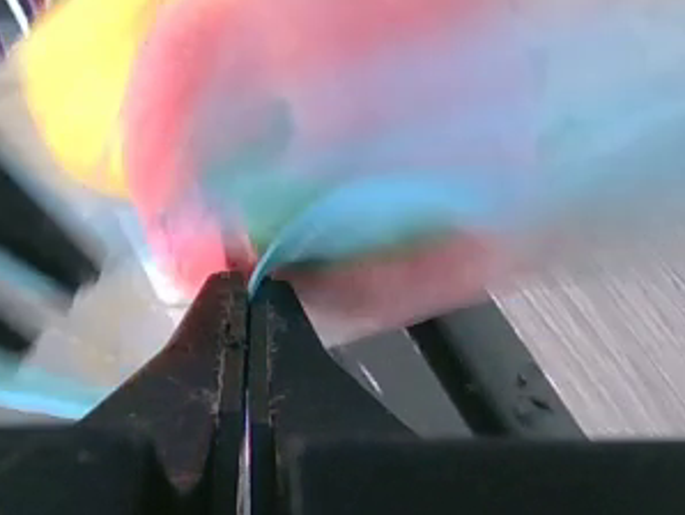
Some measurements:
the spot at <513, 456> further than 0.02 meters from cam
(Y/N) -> Y
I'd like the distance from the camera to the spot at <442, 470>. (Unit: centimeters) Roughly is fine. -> The depth is 4 centimeters.
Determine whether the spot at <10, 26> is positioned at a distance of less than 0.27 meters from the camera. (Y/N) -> N
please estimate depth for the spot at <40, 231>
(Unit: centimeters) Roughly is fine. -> It's 10 centimeters away.
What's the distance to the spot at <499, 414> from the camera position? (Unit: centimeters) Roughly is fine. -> About 36 centimeters.
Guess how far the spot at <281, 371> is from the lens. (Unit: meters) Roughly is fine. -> About 0.10 meters from the camera.
